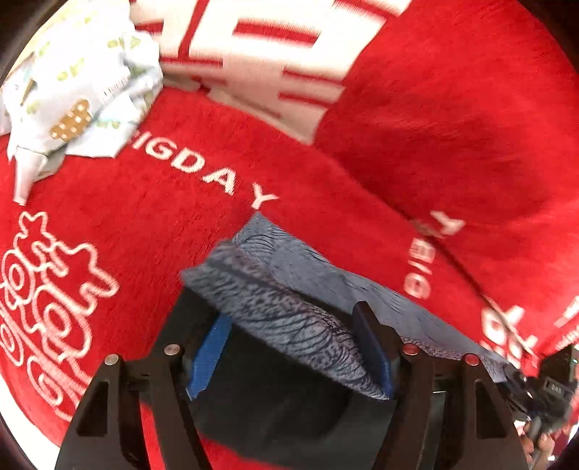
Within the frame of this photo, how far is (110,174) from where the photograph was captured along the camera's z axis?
0.522 feet

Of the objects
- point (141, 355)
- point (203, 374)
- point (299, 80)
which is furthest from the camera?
point (299, 80)

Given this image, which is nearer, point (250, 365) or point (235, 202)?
point (250, 365)

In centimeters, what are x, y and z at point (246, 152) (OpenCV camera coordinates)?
(-5.0, -10.4, 22.9)

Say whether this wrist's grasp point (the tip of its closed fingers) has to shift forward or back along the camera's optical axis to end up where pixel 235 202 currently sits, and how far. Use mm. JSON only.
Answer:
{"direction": "forward", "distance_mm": 79}

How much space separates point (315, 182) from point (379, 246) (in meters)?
0.111

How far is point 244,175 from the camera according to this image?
0.725ft

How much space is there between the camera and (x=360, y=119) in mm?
200

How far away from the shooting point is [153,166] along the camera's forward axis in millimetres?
182

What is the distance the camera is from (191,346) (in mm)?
73

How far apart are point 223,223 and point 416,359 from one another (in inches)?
7.23

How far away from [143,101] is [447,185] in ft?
1.152

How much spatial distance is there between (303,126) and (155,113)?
0.602 ft

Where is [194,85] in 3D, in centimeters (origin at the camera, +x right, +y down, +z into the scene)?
(-12.8, -21.3, 21.9)

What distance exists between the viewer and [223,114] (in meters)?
0.227

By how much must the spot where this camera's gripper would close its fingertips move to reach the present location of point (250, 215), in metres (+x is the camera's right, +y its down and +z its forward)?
(-0.040, -0.064, 0.083)

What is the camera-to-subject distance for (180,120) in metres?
0.207

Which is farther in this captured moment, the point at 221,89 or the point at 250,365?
the point at 221,89

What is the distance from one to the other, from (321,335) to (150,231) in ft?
0.535

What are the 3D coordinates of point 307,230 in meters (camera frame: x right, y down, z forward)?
(0.017, -0.016, 0.242)

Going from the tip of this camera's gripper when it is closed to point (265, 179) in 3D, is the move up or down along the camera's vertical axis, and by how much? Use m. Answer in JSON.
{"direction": "up", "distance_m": 0.106}

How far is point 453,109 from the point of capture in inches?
5.42

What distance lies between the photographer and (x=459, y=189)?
0.641 feet

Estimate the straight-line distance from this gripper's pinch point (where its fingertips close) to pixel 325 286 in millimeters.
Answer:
72

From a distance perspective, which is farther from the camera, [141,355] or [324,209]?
[324,209]

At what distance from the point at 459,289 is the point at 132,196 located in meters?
0.455

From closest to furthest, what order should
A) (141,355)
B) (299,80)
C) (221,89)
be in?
(141,355), (299,80), (221,89)
